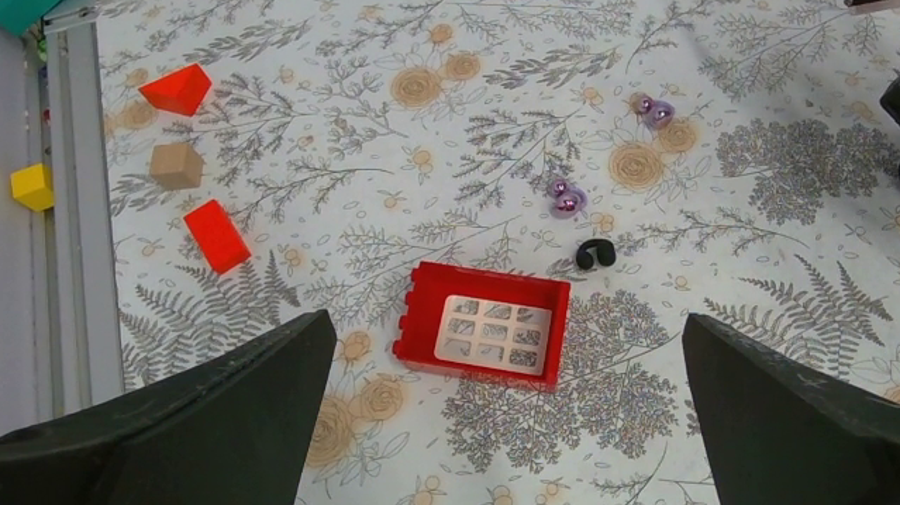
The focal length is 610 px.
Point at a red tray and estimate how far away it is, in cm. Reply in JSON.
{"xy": [423, 317], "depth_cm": 38.6}
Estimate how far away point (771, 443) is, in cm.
9.7
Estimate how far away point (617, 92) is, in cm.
46.8
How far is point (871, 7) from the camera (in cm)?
34.5
